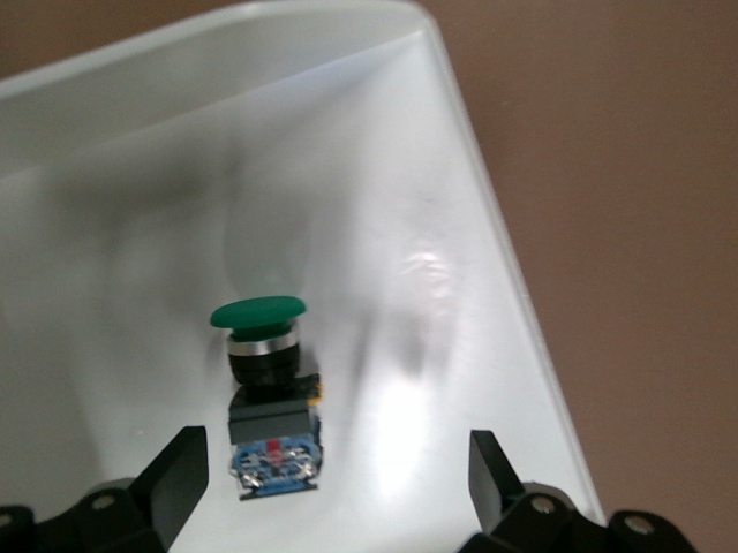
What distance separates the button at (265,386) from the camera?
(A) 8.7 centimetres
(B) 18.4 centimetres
B
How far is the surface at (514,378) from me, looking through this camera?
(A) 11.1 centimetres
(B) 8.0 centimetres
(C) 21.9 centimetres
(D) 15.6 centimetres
C
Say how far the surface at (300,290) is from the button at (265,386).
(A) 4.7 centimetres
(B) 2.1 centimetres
A
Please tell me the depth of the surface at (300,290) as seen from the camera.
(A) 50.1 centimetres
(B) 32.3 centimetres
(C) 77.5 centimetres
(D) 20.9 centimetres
D
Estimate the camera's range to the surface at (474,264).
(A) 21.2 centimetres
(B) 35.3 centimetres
A
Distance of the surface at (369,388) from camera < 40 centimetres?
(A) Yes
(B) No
A
